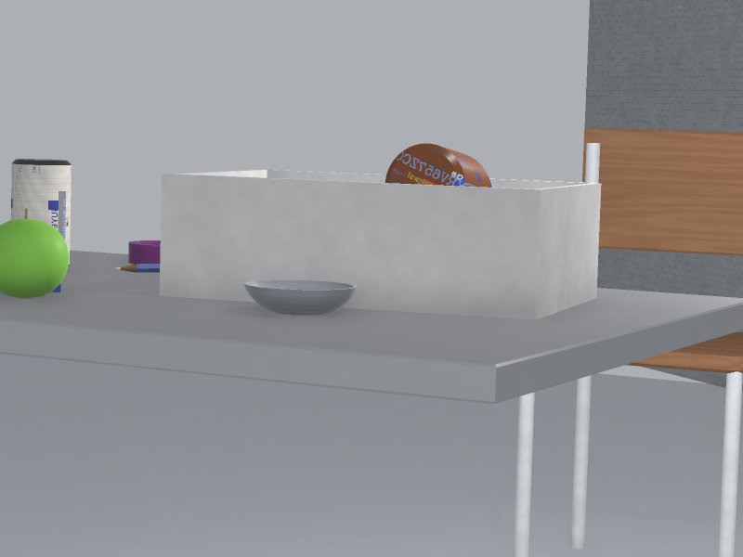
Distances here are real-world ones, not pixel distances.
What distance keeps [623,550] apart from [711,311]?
6.797ft

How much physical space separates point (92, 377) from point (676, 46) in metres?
2.287

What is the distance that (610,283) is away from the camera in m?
7.114

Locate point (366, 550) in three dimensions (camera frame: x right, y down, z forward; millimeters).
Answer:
(-10, 540, 3867)

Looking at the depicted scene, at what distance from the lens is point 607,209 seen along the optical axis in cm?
387.8

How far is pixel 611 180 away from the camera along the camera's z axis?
3.871 m

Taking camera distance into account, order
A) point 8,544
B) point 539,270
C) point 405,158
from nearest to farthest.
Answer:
1. point 539,270
2. point 405,158
3. point 8,544

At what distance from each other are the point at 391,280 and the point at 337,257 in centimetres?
5.8

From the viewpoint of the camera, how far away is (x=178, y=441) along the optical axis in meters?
5.064

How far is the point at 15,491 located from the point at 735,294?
286.4 cm

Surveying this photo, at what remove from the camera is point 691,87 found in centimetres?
660.3

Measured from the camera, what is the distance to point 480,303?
71.05 inches

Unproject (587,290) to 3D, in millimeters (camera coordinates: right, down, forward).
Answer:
(221, 12, 1990)

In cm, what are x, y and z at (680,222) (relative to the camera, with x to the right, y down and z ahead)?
(60.7, -11.0, 382.4)

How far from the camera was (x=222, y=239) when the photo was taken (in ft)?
6.185

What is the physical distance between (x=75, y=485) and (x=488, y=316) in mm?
2784

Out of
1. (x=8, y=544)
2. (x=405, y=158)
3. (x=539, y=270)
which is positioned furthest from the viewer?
(x=8, y=544)

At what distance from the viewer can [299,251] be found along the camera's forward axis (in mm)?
1860

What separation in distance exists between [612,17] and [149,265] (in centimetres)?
513.7

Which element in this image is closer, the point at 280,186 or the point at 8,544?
the point at 280,186

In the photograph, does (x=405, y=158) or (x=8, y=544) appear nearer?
(x=405, y=158)

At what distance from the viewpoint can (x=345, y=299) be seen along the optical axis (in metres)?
1.770
